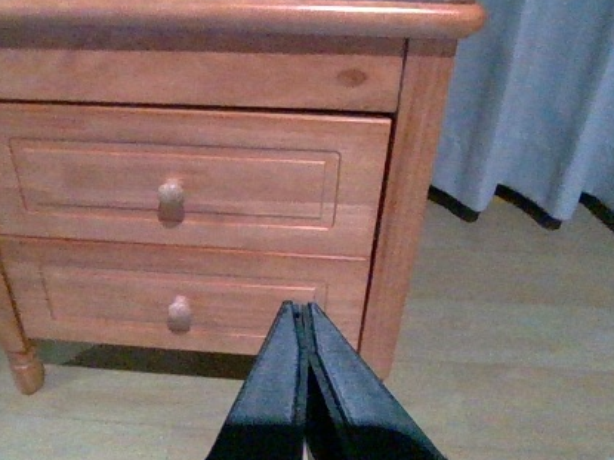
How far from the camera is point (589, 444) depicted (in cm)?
74.1

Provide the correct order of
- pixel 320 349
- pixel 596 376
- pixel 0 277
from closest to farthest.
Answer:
pixel 320 349 → pixel 0 277 → pixel 596 376

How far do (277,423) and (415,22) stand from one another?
15.96 inches

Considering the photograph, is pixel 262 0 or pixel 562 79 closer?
pixel 262 0

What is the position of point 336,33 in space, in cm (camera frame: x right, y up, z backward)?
(2.2, 14.6, -43.4)

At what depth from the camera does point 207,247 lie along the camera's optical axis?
0.58 m

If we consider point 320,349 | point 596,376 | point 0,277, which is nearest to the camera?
point 320,349

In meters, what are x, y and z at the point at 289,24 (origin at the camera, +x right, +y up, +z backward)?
(-0.013, 0.152, -0.428)

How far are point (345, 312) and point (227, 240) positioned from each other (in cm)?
15.1

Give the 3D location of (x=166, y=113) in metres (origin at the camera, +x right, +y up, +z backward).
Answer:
(-0.119, 0.099, -0.484)

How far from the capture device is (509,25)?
0.88m

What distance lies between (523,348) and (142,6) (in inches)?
27.17

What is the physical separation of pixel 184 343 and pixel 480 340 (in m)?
0.43

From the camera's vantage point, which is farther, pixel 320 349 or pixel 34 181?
pixel 34 181

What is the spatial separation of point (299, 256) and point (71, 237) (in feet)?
0.74

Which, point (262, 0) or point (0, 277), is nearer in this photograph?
point (262, 0)

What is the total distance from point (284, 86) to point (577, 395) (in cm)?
58.6

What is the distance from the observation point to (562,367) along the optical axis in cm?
83.7

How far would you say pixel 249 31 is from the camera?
43.4 cm

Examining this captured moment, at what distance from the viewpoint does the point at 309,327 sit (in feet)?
0.30

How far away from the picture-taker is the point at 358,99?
481 millimetres

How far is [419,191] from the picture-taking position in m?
0.53

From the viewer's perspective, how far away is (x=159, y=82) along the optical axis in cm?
46.6
